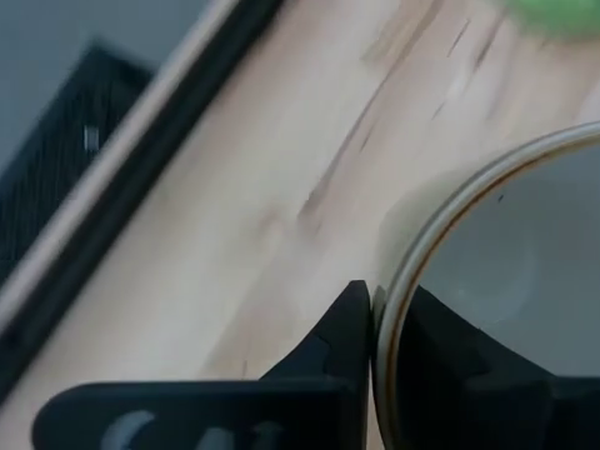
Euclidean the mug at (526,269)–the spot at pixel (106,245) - 25.8 centimeters
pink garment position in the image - no pink garment visible
